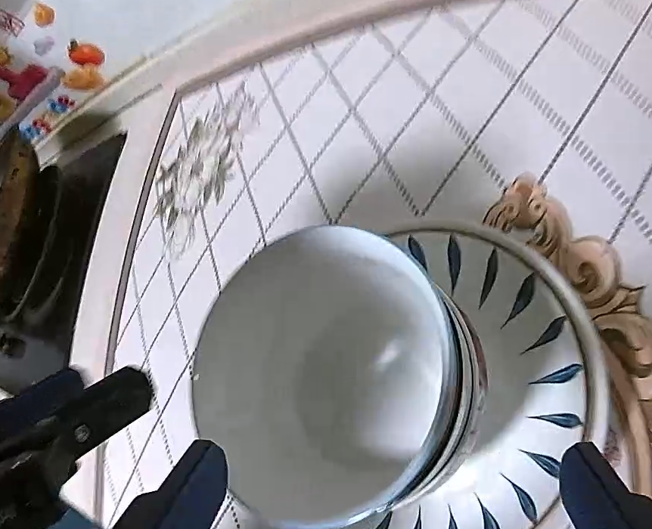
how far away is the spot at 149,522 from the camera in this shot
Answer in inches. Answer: 2.9 in.
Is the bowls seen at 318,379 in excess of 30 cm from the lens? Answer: No.
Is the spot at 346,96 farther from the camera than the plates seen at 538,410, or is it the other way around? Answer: The spot at 346,96.
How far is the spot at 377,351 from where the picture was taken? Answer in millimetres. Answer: 209 mm.
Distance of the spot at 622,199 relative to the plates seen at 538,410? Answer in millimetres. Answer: 135 mm.
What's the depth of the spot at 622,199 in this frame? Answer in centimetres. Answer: 23.0 cm.
